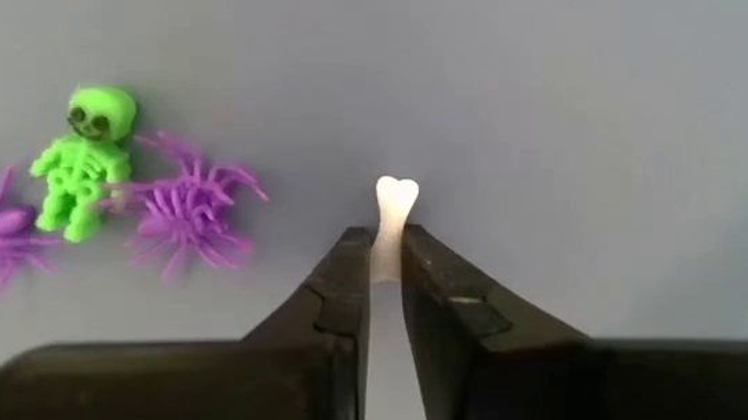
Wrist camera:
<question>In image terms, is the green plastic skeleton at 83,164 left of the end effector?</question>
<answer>yes</answer>
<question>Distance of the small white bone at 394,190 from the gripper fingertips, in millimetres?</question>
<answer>15</answer>
